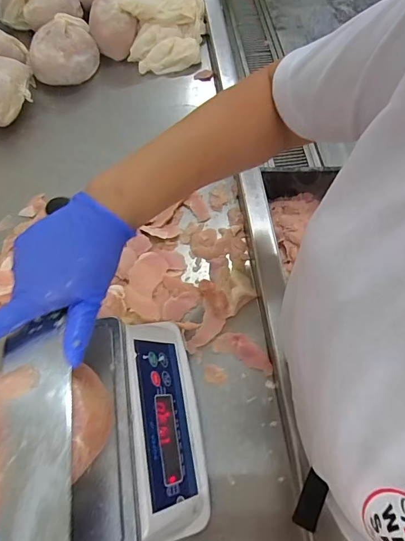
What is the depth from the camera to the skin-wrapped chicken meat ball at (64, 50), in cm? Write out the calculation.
Opposite edges: (64, 13), (64, 86)
Actual size across the view: about 15.2 cm
Apparent size = 86 - 13 = 73 px
Focal length: about 390 px
Depth = focal length * actual size / apparent size = 390 * 15.2 / 73 = 81.2 cm
